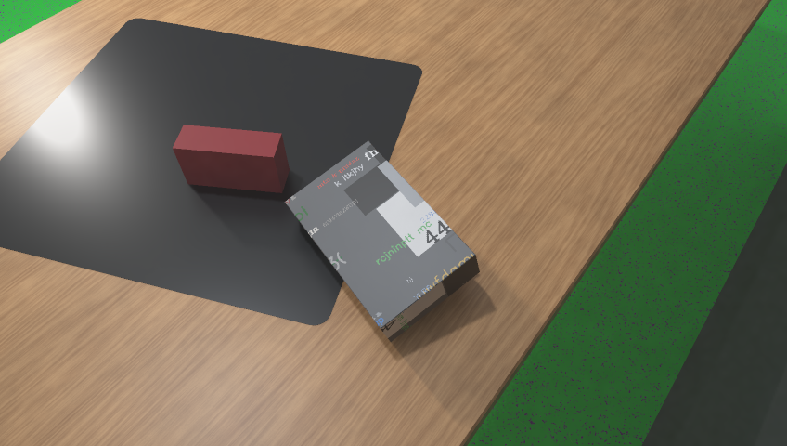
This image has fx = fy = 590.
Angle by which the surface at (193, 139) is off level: 0 degrees
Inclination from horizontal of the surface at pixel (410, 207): 15 degrees
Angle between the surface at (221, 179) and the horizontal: 90 degrees
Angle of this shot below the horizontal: 53 degrees
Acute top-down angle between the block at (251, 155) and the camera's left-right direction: 7 degrees
